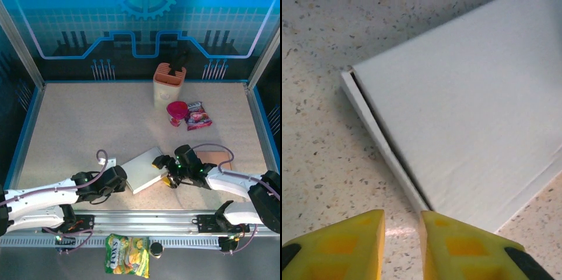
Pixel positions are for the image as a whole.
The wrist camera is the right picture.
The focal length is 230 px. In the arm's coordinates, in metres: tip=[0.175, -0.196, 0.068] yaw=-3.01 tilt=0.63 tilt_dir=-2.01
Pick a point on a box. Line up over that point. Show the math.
Box: pixel (475, 116)
Going straight down, the gripper lands at: (369, 196)
Offset right in the picture ≈ 0.056 m
Offset up in the picture ≈ 0.050 m
Picture right, in the arm's axes = (cos(yaw), sin(yaw)) = (cos(-3.01), sin(-3.01)) = (-0.991, -0.131)
Picture up, in the arm's axes = (-sin(yaw), cos(yaw)) = (0.131, -0.991)
Move = offset right · picture right + offset up · picture up = 0.056 · (-0.991, -0.131) + 0.050 · (0.131, -0.991) = (-0.049, -0.057) m
New position = tip + move = (0.175, -0.196) + (-0.049, -0.057) = (0.126, -0.253) m
Distance to move = √((-0.049)² + (-0.057)²) = 0.075 m
Already lined up (within 0.02 m)? 0.075 ≥ 0.02, so no
